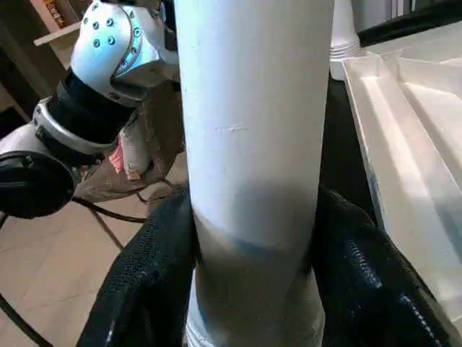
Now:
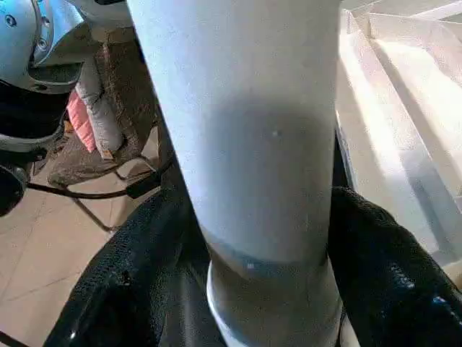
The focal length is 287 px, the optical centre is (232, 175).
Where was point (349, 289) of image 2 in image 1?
on the gripper
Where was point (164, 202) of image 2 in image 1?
on the gripper
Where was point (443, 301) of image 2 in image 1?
on the gripper
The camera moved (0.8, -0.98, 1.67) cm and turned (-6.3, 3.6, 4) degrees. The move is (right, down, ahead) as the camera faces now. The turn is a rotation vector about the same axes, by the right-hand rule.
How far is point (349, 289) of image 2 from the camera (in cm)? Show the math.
Same point in image 1: it moves with the camera, so can't triangulate
Estimated depth: about 6.9 cm
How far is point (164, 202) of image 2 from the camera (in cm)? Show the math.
Same point in image 1: it moves with the camera, so can't triangulate
Estimated depth: about 7.6 cm
